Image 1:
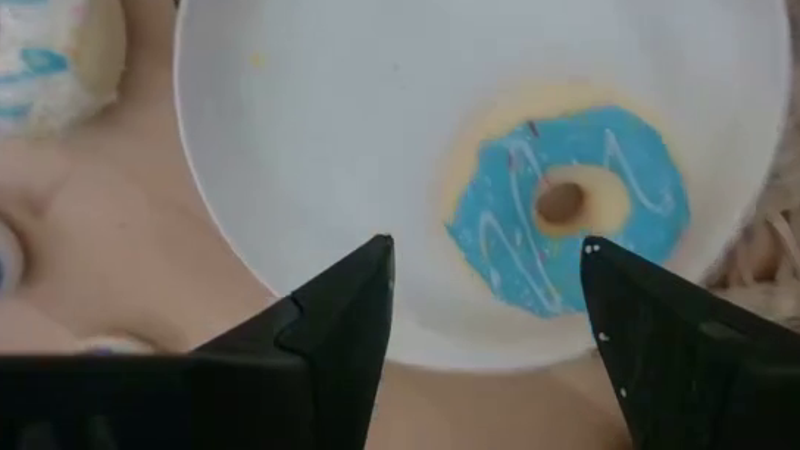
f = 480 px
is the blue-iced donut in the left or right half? right
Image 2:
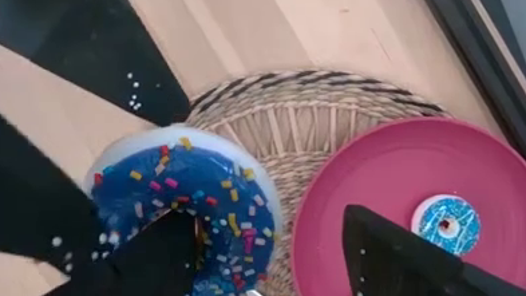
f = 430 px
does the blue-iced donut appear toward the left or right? left
